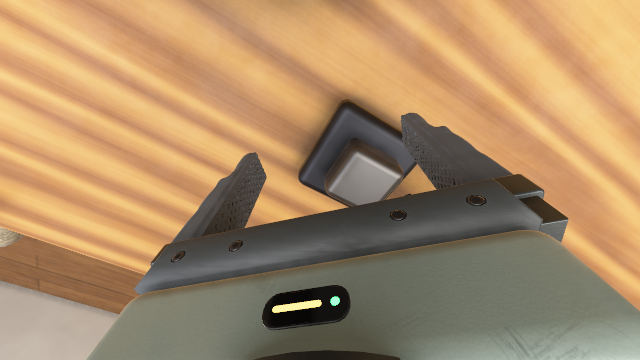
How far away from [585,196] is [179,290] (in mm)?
416

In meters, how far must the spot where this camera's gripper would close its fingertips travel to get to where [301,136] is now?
0.077

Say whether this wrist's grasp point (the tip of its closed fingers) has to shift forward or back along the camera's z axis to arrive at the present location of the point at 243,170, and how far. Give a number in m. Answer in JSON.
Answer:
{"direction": "back", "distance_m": 0.024}

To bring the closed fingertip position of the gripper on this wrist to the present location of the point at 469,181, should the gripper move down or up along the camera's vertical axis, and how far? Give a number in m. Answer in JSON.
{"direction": "down", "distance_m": 0.025}

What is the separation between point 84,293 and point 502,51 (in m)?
2.403

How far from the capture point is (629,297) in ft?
1.237

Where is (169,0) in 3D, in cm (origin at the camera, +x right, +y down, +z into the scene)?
(-12.4, -14.7, 19.6)

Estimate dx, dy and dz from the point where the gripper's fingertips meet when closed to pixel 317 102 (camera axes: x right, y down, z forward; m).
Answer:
(-0.009, -0.052, 0.051)

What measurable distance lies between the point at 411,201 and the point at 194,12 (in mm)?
236

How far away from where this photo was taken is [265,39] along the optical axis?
0.684 feet

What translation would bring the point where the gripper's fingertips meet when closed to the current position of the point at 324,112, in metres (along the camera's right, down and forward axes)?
(-0.002, -0.044, 0.056)

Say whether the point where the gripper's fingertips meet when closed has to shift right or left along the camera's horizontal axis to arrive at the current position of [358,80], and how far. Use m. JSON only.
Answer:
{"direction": "right", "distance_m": 0.029}

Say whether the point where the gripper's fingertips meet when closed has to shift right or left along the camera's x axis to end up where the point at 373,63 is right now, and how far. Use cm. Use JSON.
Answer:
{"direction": "right", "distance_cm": 4.2}

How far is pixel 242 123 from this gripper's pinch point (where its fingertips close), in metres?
0.113

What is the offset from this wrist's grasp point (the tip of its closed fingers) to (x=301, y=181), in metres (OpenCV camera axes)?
(-0.026, 0.026, 0.067)

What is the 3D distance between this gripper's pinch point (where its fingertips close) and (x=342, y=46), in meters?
0.098

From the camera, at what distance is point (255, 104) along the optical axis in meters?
0.237

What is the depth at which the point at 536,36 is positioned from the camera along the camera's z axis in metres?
0.203

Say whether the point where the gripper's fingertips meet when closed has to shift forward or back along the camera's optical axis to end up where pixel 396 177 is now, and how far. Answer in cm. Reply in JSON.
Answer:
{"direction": "forward", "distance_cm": 2.3}

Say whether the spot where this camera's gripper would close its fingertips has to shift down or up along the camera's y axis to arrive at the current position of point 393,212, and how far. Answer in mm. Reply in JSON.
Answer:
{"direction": "down", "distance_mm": 34}
